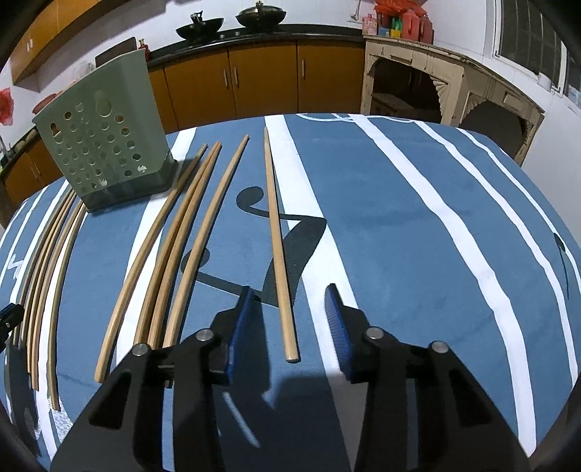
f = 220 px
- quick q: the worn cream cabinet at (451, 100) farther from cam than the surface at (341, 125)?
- yes
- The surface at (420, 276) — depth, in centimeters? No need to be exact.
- Close to 13 cm.
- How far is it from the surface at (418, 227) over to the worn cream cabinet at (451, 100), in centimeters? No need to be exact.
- Somewhere around 70 cm.
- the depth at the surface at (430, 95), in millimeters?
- About 1017 mm from the camera.
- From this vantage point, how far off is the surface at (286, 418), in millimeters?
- Estimated at 84 mm.
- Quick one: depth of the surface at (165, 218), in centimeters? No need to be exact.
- The surface at (165, 218) sits about 17 cm away.
